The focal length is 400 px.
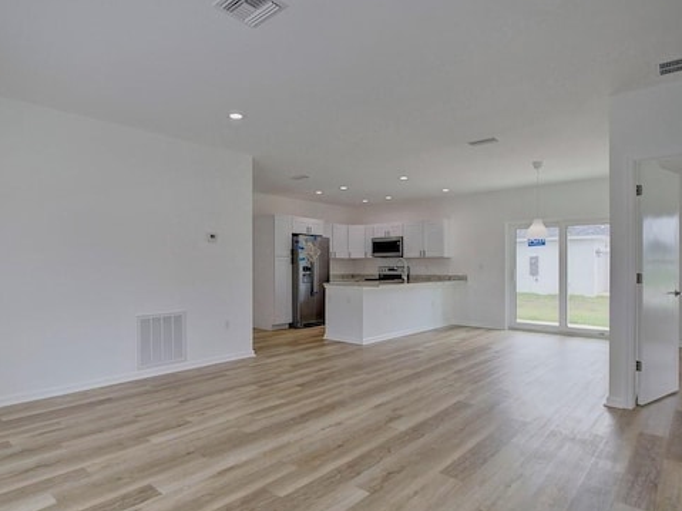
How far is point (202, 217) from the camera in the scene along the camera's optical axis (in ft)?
16.0

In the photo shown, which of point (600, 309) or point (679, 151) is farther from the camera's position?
point (600, 309)

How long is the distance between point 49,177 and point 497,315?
25.5 ft

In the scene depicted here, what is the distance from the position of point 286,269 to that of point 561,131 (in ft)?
17.0

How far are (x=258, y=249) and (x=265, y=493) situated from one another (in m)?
6.50

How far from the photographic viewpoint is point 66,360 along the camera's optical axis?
3642 mm

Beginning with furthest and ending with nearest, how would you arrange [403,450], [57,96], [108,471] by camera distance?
[57,96] → [403,450] → [108,471]

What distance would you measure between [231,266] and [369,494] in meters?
3.62

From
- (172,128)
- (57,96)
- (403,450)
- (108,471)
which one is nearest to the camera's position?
(108,471)

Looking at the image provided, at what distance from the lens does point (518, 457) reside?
2.75 m

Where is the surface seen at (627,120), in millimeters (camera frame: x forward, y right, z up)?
(3841, 2440, 1163)

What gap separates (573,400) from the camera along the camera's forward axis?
3.95 meters

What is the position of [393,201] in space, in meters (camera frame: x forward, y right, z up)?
(9.67, 1.17, 1.25)

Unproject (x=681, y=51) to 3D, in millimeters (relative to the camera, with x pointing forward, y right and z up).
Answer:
(3133, 2326, 1405)

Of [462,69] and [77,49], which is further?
[462,69]

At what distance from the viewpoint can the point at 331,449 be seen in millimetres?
2727

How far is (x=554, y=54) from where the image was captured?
3078 mm

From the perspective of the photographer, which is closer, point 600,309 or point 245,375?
point 245,375

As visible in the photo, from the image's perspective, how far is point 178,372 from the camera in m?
4.53

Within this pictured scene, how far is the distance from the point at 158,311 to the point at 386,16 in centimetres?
369

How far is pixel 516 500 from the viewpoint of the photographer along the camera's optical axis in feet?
7.33

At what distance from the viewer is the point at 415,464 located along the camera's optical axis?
2.57 metres

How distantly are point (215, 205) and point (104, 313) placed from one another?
6.13ft
